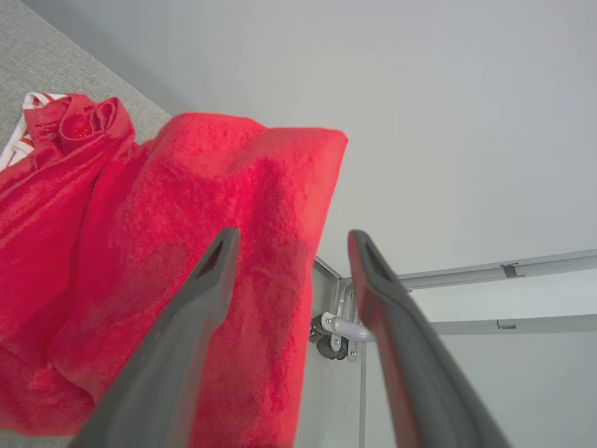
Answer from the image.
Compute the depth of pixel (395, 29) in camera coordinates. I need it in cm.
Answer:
Approximately 36.4 centimetres
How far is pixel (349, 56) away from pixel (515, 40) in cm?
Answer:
Approximately 19.4 centimetres
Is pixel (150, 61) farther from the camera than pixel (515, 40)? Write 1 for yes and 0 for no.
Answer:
1
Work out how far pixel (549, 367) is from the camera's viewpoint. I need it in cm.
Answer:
Approximately 58.3 centimetres
